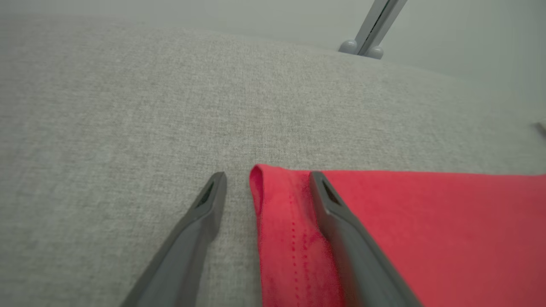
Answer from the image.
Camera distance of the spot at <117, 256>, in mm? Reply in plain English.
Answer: The camera is separated from the spot at <117, 256> by 75 millimeters.
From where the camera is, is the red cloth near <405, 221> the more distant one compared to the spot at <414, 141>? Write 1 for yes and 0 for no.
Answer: 0
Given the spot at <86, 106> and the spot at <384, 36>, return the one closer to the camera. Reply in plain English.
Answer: Weighing the spot at <86, 106> against the spot at <384, 36> for camera distance, the nearer is the spot at <86, 106>.
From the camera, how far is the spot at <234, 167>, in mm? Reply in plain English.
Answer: Relative to the camera, the spot at <234, 167> sits at a depth of 105 millimeters.
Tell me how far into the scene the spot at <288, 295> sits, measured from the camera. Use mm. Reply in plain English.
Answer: The z-distance from the camera to the spot at <288, 295> is 73 millimeters.
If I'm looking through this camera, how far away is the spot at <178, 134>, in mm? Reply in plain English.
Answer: From the look of it, the spot at <178, 134> is 110 millimeters from the camera.
